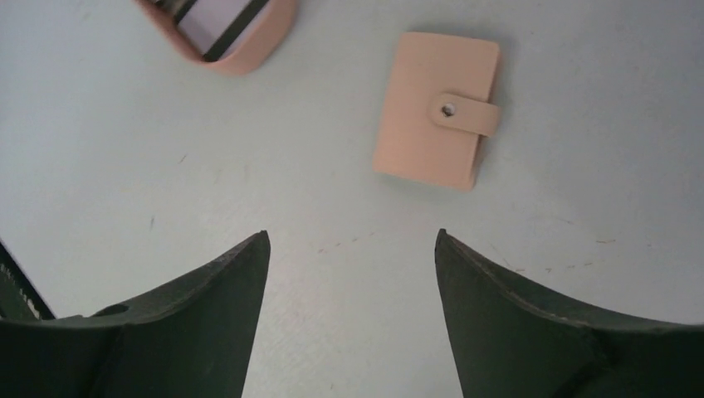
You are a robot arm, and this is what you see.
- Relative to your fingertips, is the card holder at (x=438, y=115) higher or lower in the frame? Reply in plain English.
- In the frame, the card holder at (x=438, y=115) appears higher than the fingertips.
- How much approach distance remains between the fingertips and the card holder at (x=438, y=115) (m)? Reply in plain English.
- Still 0.120m.
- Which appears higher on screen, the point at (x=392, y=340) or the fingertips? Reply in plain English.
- The fingertips are higher in the camera image.
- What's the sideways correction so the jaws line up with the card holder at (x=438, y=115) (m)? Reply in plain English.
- About 0.060m right.
